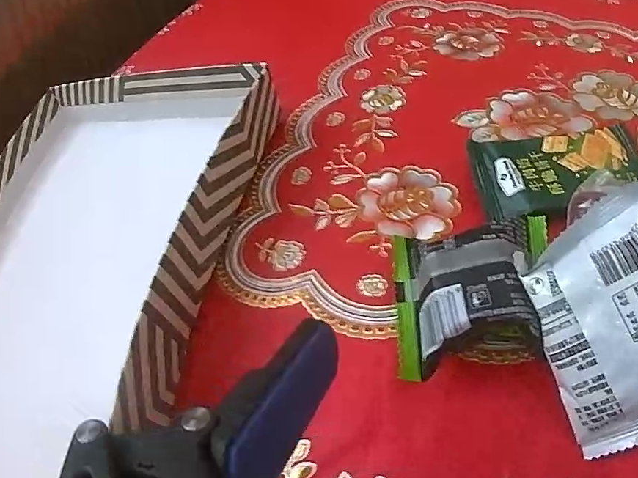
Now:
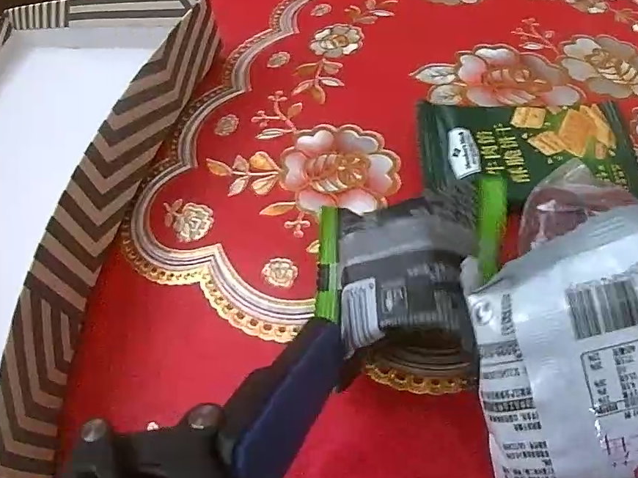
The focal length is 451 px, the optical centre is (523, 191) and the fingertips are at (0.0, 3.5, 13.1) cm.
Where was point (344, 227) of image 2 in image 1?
[424, 248]
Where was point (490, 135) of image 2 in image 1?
[527, 161]
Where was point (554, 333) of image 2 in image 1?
[591, 287]
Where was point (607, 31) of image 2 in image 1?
[606, 66]
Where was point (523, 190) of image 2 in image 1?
[562, 199]
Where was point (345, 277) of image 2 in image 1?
[429, 286]
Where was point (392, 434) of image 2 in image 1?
[485, 403]
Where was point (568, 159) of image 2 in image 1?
[592, 172]
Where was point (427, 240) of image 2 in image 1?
[500, 257]
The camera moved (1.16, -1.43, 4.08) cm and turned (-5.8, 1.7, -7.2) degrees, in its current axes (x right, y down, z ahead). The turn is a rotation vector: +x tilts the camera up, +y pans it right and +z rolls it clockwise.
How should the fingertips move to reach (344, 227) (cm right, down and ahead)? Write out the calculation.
Match in image 1: (424, 248)
Lens distortion: too large to triangulate
Depth ≈ 12.5 cm
Right of the camera ≈ -5.3 cm
Down from the camera ≈ 1.1 cm
Offset = (right, down, depth) - fingertips = (-5.3, 1.1, 12.5) - (0.0, 3.5, 13.1) = (-5.3, -2.4, -0.6) cm
Would closing now pinch that exact spot? no
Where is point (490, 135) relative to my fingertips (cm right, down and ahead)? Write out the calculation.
Match in image 1: (527, 161)
Lens distortion: small
Corrected for the turn = (527, 161) rotated by (5.8, -1.7, 7.2) degrees = (520, 115)
Disparity in x = 520 - 490 = 30 px
Pixels from centre = 520 - 523 = -3 px
Depth = (focal length · move right - pixels from centre · move ahead) / disparity = (451 · 1.16 - (-3) · 4.08) / 30 = (523.16 - (-12.24)) / 30 = 535.4 / 30 = 17.8 cm
Right of the camera = (x - centre x) · depth / focal length = (490 - 523) · 17.8 / 451 = -1.3 cm
Down from the camera = (y - centre y) · depth / focal length = (135 - 191) · 17.8 / 451 = -2.2 cm
Offset = (right, down, depth) - fingertips = (-1.3, -2.2, 17.8) - (0.0, 3.5, 13.1) = (-1.3, -5.7, 4.7) cm
Would closing now pinch that exact spot? no
